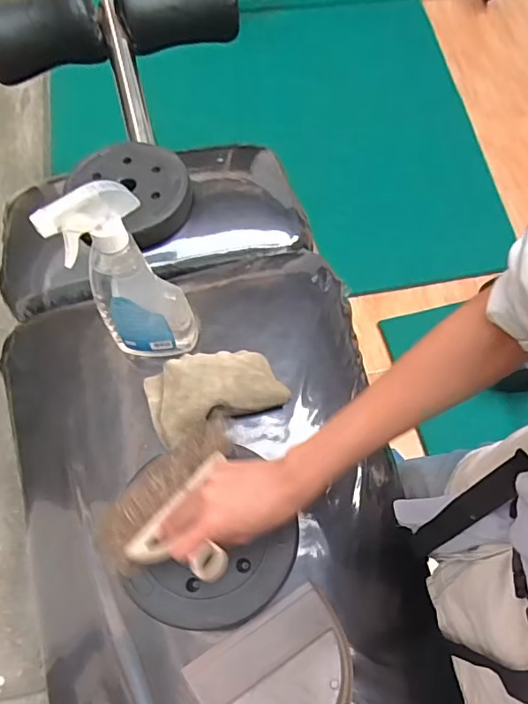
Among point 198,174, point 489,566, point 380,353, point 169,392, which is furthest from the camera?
point 380,353

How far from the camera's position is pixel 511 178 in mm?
1682

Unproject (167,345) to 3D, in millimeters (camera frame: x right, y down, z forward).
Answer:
(-112, -1, 605)

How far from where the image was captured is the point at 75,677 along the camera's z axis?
0.507 meters

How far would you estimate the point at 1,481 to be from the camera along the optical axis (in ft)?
3.960

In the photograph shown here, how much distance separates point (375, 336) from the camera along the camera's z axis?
142.6 centimetres

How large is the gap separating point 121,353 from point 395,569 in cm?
41.2

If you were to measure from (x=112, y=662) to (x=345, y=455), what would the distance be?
0.341m

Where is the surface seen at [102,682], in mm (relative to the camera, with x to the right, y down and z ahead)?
(-169, 347, 489)

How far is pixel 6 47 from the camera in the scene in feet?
3.519

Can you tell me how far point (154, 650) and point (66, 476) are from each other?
0.732 feet

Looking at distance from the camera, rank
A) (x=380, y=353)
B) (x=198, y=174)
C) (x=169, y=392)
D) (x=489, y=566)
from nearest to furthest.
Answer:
(x=489, y=566)
(x=169, y=392)
(x=198, y=174)
(x=380, y=353)

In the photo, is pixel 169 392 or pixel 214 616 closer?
pixel 214 616

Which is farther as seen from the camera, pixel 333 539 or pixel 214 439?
pixel 333 539

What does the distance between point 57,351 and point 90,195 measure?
253mm

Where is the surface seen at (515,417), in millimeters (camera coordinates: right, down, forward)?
(381, 104, 752)

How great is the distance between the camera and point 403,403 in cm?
39.1

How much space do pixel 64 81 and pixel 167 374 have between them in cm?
105.7

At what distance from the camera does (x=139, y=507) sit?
0.489 metres

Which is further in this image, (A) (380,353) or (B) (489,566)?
(A) (380,353)

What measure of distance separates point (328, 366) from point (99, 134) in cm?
112.6

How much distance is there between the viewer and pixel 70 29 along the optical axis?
1074mm

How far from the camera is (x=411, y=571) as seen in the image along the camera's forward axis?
0.516 meters
